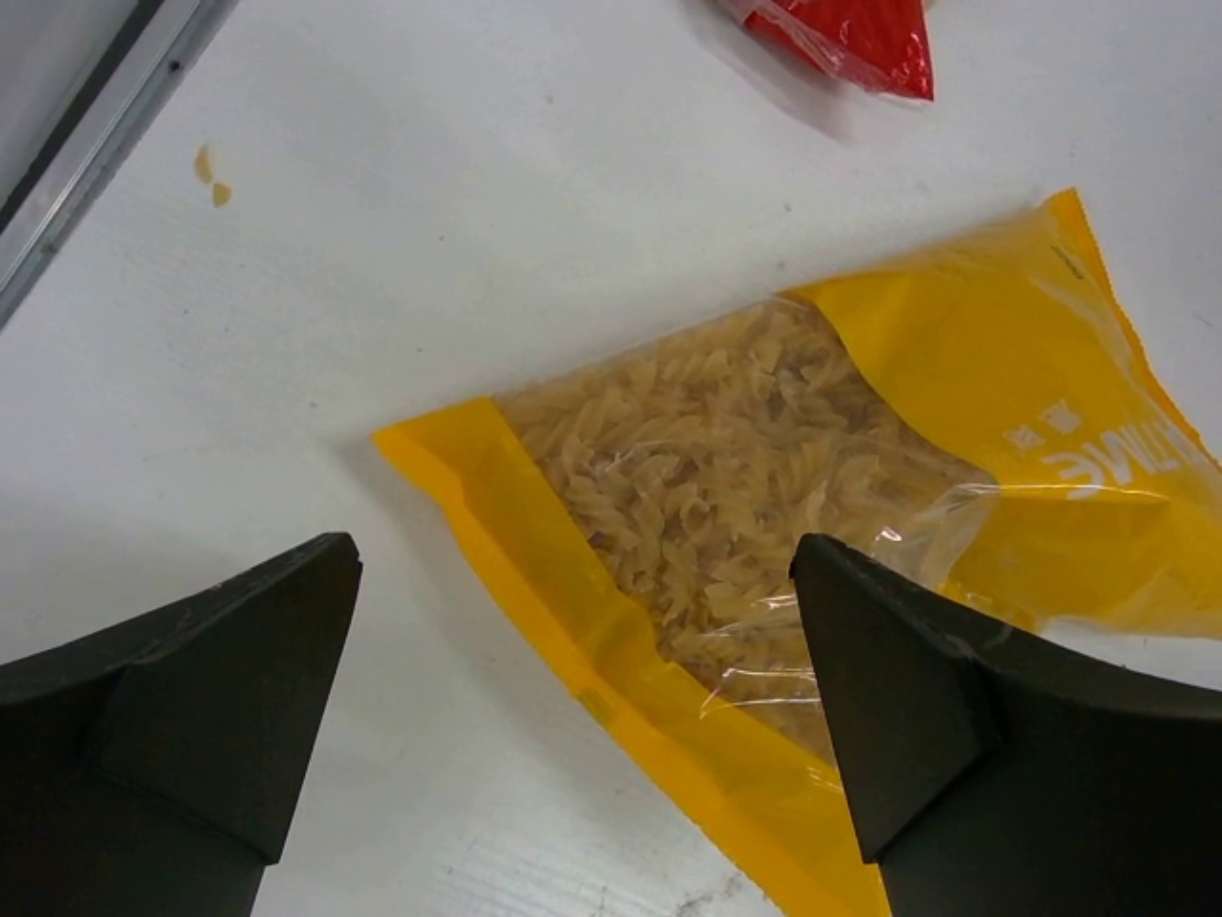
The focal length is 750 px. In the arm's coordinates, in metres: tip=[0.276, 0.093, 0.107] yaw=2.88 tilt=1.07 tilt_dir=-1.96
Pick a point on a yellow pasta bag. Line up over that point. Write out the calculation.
Yellow pasta bag: at (821, 478)
Going straight down, the gripper lands at: (545, 561)
Gap right in the image ≈ 0.076 m
Gap up in the image ≈ 0.022 m
Image right, in the arm's axes = (cos(yaw), sin(yaw)) = (cos(2.88), sin(2.88)) = (-0.966, 0.259)
Image up, in the arm's axes = (-sin(yaw), cos(yaw)) = (-0.259, -0.966)
Move = gap right * image right + gap up * image up = 0.076 * (-0.966, 0.259) + 0.022 * (-0.259, -0.966) = (-0.079, -0.002) m
Goal = tip + move = (0.276, 0.093) + (-0.079, -0.002) = (0.197, 0.091) m
Length of the move = sqrt((-0.079)^2 + (-0.002)^2) = 0.079 m
Lined up to begin with (within 0.02 m)? 0.079 >= 0.02, so no
